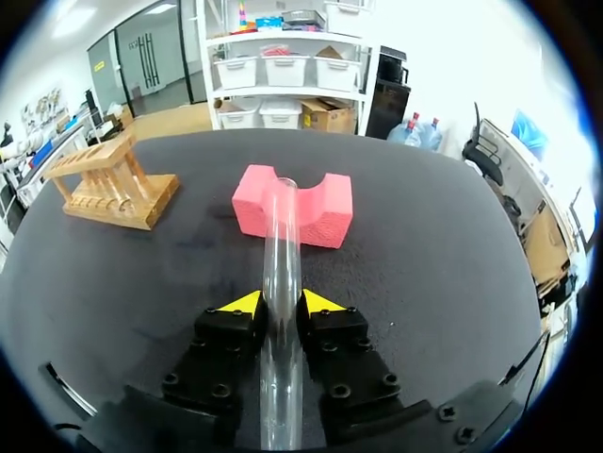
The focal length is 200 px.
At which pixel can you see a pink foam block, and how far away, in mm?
[320, 215], 129 mm

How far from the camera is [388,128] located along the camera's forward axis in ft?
4.606

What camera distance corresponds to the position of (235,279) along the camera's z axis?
13.5cm

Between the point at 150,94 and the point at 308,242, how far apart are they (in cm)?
426.4

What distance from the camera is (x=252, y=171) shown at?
0.150 meters

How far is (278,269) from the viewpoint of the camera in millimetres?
107

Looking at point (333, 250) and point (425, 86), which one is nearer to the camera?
point (333, 250)

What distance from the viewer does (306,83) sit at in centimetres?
117.5

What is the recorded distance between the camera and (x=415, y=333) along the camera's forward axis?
105 mm

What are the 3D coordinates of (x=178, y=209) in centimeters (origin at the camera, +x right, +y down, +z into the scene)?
(-10.9, -1.1, 17.7)

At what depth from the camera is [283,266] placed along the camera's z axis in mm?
108

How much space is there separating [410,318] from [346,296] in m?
0.055

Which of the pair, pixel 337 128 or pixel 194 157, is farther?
pixel 337 128

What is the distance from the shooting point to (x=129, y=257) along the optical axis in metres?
0.138

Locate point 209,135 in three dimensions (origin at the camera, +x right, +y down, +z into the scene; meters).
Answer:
(-0.124, -0.133, 0.276)

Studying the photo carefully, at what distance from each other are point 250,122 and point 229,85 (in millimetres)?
340

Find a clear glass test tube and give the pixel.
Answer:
(281, 247)

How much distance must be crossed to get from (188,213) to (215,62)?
137.4 cm
